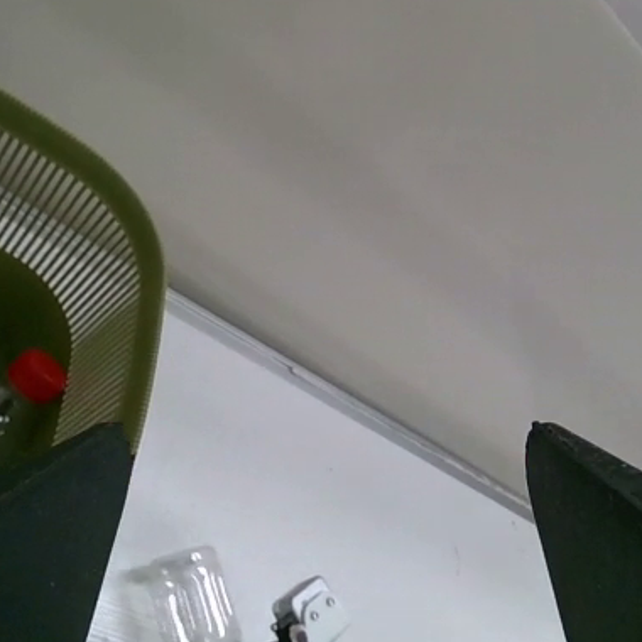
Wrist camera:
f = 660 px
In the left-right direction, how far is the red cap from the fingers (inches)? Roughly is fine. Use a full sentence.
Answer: The lateral shift required before the jaws line up with the red cap is 7 inches left.
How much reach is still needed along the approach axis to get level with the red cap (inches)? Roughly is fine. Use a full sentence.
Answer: In the pointing direction, the distance still to close between the jaws and the red cap is 6 inches.
